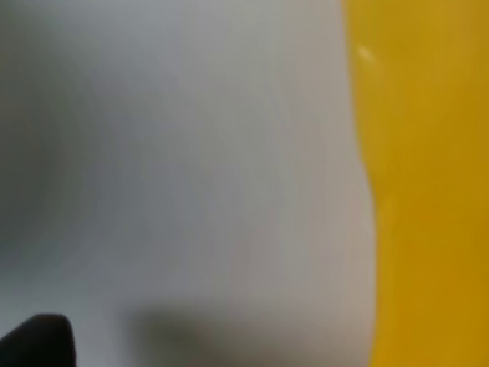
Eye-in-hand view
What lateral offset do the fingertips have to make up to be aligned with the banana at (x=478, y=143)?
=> Right 0.6 inches.
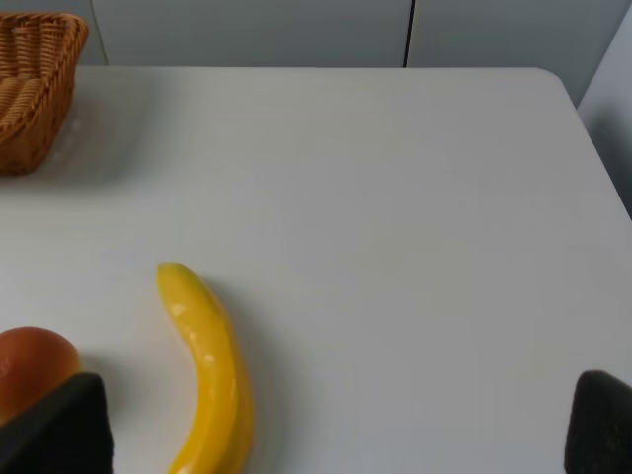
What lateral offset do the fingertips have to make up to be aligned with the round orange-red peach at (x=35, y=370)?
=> Left 6.7 inches.
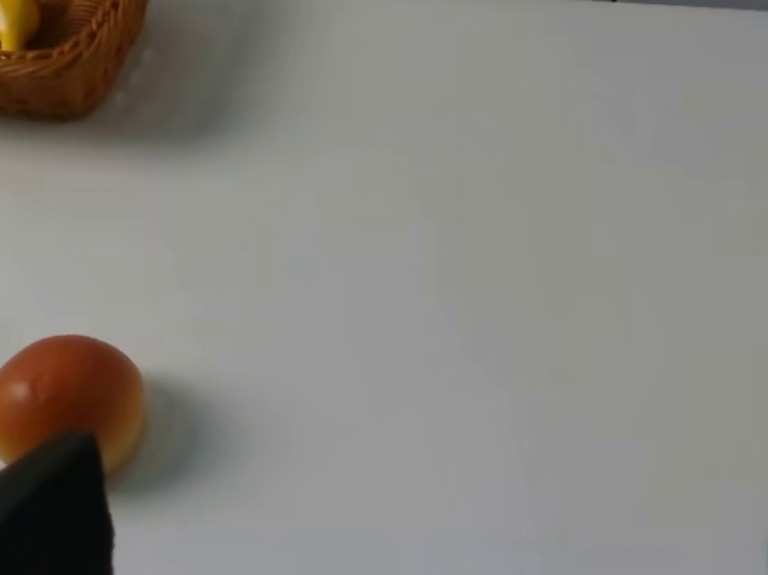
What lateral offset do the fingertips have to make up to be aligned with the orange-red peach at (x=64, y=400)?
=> Left 5.8 inches.
